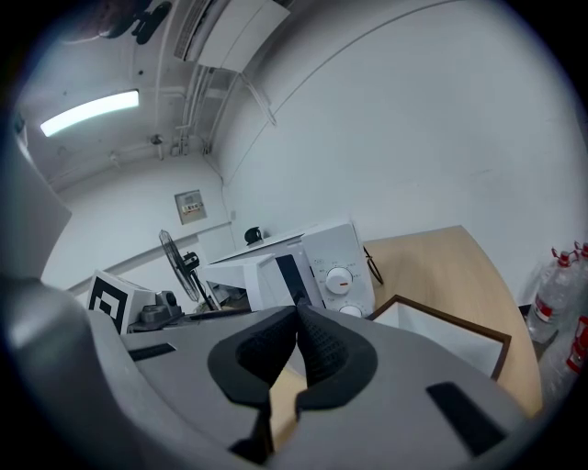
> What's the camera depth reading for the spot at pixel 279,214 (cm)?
165 cm
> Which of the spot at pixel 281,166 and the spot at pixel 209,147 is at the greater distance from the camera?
the spot at pixel 209,147
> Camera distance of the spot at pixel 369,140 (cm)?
77 cm
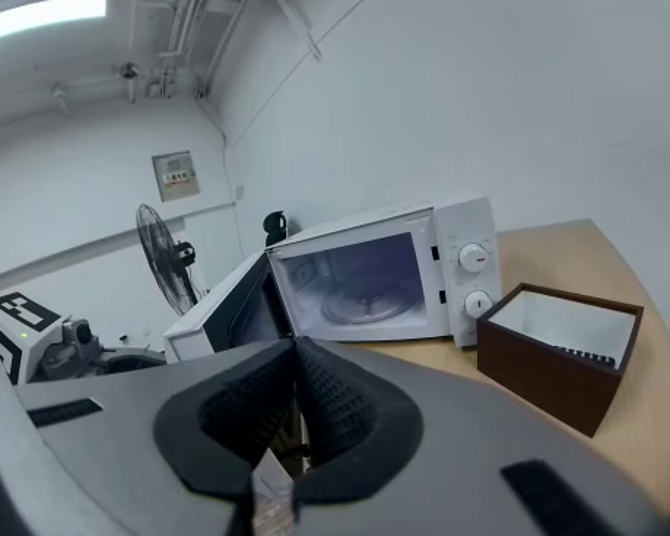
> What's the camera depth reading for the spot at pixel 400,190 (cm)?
125 cm
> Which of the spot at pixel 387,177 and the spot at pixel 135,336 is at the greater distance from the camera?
the spot at pixel 135,336
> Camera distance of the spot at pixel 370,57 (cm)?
95 cm
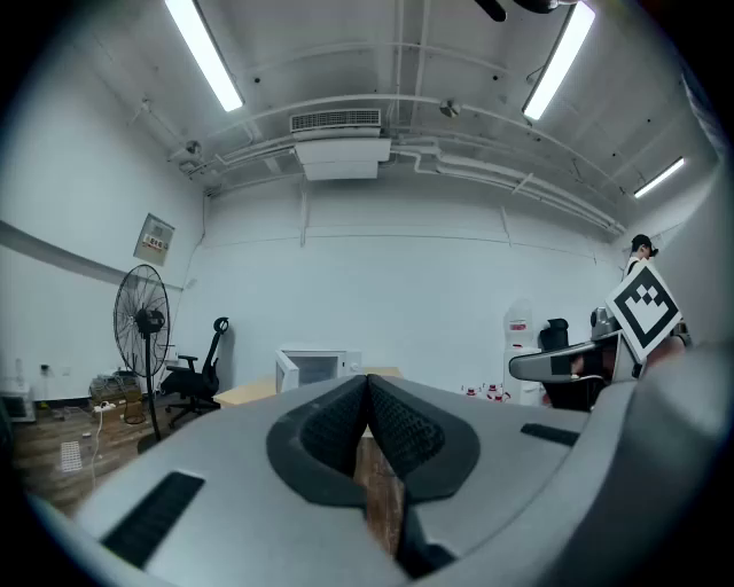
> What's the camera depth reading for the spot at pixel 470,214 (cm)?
214 cm
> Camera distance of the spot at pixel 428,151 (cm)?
165 cm
